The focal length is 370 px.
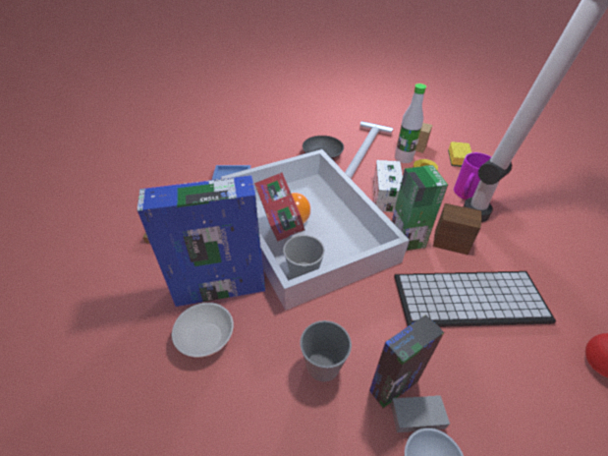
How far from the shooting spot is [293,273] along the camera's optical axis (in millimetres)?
802

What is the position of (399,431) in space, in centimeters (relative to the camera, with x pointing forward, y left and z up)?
(61.1, -15.6, -33.3)

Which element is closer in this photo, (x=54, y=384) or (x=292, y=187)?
(x=54, y=384)

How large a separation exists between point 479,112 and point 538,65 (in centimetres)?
63.2

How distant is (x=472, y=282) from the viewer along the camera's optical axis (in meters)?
0.815

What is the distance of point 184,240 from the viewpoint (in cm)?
65.6

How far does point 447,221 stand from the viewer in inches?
33.40

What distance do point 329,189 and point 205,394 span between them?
24.57 inches

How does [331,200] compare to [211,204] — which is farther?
[331,200]

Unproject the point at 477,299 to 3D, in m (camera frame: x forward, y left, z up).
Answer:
(0.787, -0.365, -0.149)

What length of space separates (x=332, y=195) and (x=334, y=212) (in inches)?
2.90

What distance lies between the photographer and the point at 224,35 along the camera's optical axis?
1988 mm

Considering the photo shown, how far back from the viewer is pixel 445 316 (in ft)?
2.466

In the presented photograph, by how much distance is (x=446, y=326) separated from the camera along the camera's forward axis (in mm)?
752

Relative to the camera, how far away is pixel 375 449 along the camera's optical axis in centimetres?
59.4

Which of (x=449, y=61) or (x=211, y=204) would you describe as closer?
(x=211, y=204)

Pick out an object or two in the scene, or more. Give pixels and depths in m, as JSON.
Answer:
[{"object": "box", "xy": [204, 238], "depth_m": 0.664}, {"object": "cup", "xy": [304, 255], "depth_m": 0.849}, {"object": "bowl", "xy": [325, 144], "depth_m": 1.218}]

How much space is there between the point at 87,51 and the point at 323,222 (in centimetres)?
161.4
